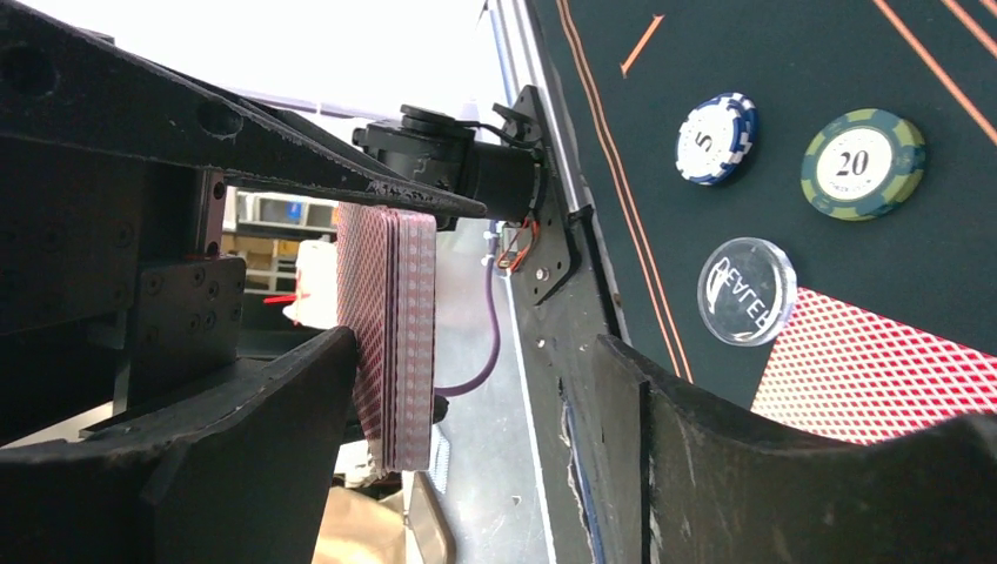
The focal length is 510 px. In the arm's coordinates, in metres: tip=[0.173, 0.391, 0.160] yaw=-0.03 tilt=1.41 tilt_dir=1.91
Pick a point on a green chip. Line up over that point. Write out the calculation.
Green chip: pixel (863, 159)
Where the gripper would land: (473, 340)
Error right in the picture ~ 0.044 m
Error up in the picture ~ 0.069 m
Picture right, in the arm's axes = (cos(yaw), sin(yaw)) = (cos(-0.03), sin(-0.03)) = (1.000, -0.030)
Picture up, in the arm's axes = (-sin(yaw), cos(yaw)) = (0.030, 1.000)
Move = error right * picture right + error up * picture up = 0.044 * (1.000, -0.030) + 0.069 * (0.030, 1.000) = (0.046, 0.068) m
Goal = tip + move = (0.173, 0.391) + (0.046, 0.068) = (0.219, 0.459) m
Length of the move = sqrt(0.046**2 + 0.068**2) = 0.082 m
Lined up to begin with (within 0.02 m)? 0.082 >= 0.02, so no
